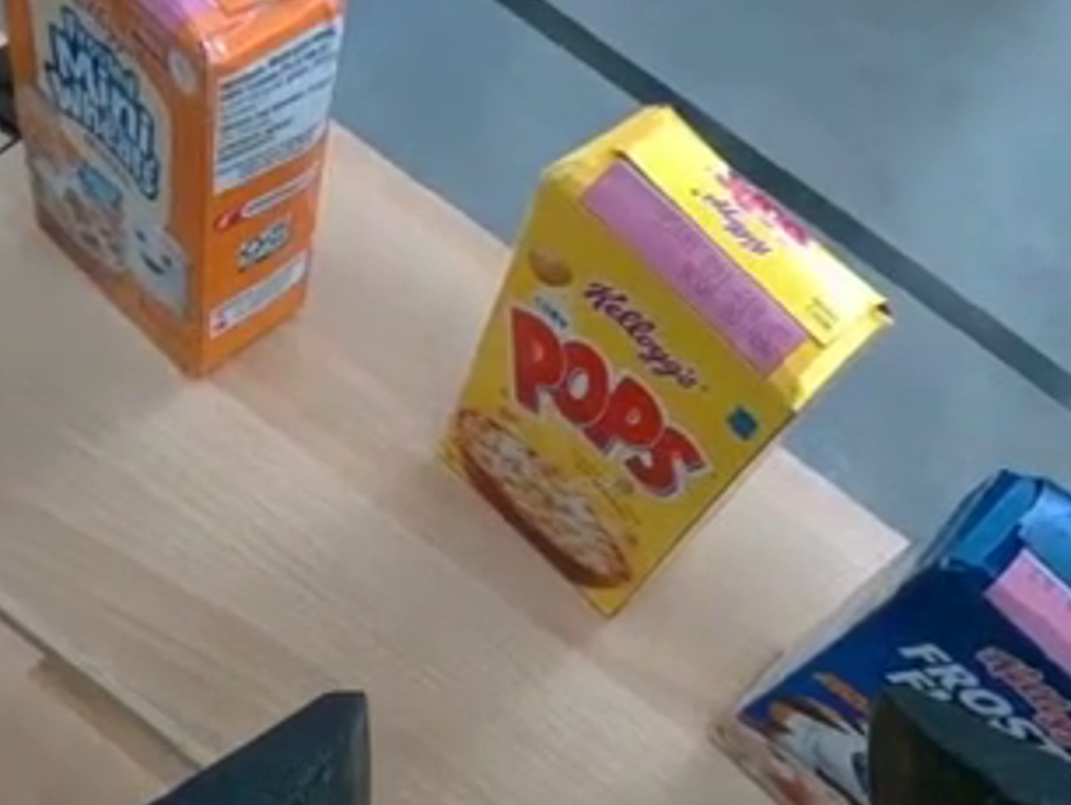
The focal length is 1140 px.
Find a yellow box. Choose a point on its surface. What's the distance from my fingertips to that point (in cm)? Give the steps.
Where the fingertips would meet: at (635, 733), depth ≈ 10.9 cm
Yellow box: at (652, 351), depth ≈ 25.1 cm
Ahead = object depth − fingertip depth = 25.1 − 10.9 = 14.2 cm
Right of the fingertips ≈ 1.8 cm
Down from the fingertips ≈ -6.0 cm
Straight-line distance = √(ahead² + right² + down²) = √(14.2² + 1.8² + (-6.0)²) = 15.5 cm
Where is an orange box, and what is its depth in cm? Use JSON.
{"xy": [162, 120], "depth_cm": 25.4}
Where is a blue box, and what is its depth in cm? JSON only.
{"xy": [1030, 680], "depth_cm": 22.6}
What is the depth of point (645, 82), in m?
1.950
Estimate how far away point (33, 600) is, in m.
0.293
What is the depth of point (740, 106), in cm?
199.0
